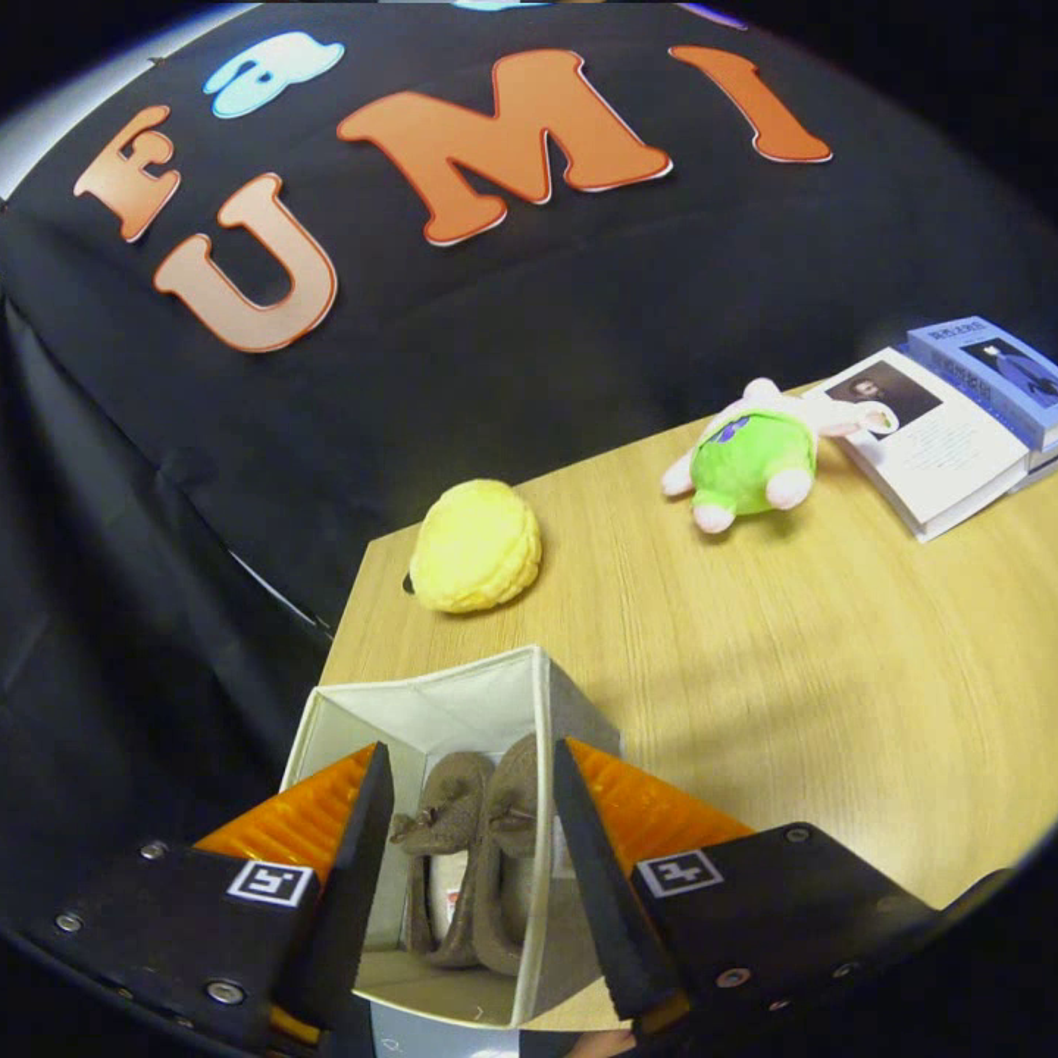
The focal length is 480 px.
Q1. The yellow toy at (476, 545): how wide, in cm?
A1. 13.2 centimetres

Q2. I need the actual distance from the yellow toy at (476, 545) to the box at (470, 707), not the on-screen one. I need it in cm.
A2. 22.5 centimetres

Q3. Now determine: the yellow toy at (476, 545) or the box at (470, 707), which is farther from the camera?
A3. The yellow toy

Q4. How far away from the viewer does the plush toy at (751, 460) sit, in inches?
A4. 14.5 inches

